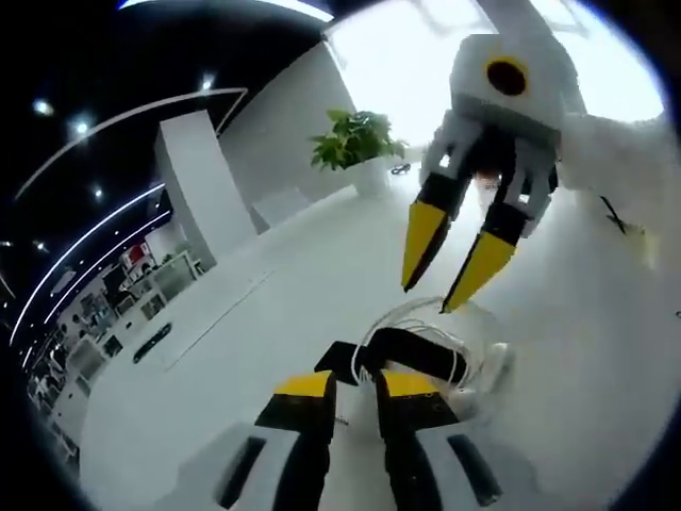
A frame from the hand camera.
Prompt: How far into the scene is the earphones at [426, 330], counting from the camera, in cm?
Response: 15.7 cm

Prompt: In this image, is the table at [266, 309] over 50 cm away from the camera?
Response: Nope

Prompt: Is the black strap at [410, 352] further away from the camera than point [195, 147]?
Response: Nope

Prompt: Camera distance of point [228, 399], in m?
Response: 0.156 m

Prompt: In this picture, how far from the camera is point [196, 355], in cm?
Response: 24.4 cm

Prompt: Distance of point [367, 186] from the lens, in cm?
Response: 77.5 cm

